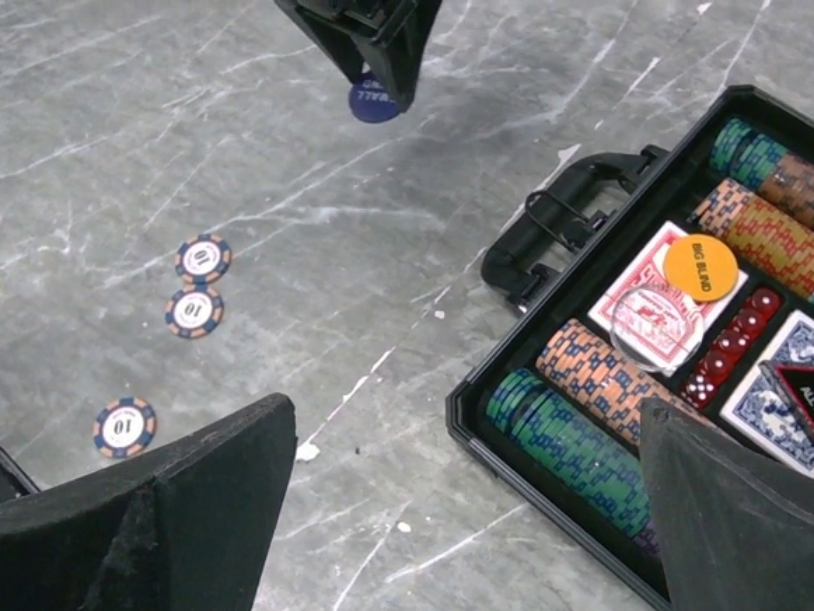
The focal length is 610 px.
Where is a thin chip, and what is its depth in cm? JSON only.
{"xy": [128, 421], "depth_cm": 40.1}
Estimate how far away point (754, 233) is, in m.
0.394
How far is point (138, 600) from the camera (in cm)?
8.3
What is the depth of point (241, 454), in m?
0.117
